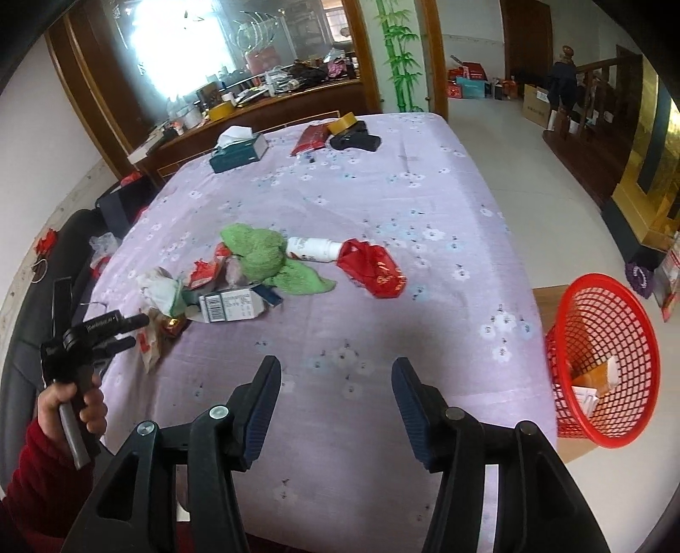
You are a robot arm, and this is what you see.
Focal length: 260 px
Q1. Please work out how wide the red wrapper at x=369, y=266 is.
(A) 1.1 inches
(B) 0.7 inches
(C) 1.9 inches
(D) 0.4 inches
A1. (C) 1.9 inches

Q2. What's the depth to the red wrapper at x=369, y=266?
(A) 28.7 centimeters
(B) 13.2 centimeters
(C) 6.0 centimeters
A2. (A) 28.7 centimeters

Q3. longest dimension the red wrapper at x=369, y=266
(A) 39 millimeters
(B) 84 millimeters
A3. (B) 84 millimeters

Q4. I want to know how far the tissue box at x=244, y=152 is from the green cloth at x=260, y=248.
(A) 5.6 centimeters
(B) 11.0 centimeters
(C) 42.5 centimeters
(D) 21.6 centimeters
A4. (C) 42.5 centimeters

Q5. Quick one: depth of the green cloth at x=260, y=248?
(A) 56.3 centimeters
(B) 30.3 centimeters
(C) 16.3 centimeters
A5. (B) 30.3 centimeters

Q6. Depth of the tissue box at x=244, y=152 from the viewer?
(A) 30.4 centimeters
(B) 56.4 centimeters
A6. (B) 56.4 centimeters

